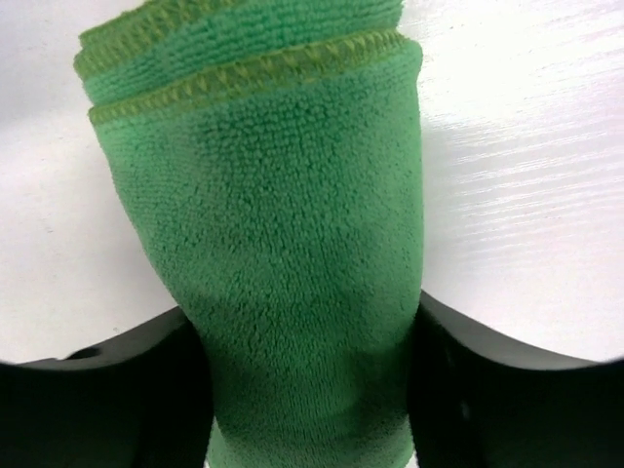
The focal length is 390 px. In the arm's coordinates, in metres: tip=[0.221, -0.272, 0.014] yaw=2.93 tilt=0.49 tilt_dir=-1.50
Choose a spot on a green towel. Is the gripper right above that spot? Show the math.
Green towel: at (284, 293)
Spot straight below the gripper: (312, 275)
Gap right in the picture ~ 0.004 m
Gap up in the picture ~ 0.030 m (measured in the arm's xy plane; from this camera angle, the point appears below the landing spot)
Picture right, in the arm's axes = (cos(yaw), sin(yaw)) = (cos(2.93), sin(2.93)) = (-0.978, 0.210)
Picture up, in the arm's axes = (-sin(yaw), cos(yaw)) = (-0.210, -0.978)
Move = gap right * picture right + gap up * picture up = 0.004 * (-0.978, 0.210) + 0.030 * (-0.210, -0.978) = (-0.010, -0.028) m
Target = tip + move = (0.221, -0.272) + (-0.010, -0.028) = (0.211, -0.300) m
Distance to move = sqrt((-0.010)**2 + (-0.028)**2) = 0.030 m
Lined up (within 0.02 m)? 0.030 >= 0.02, so no
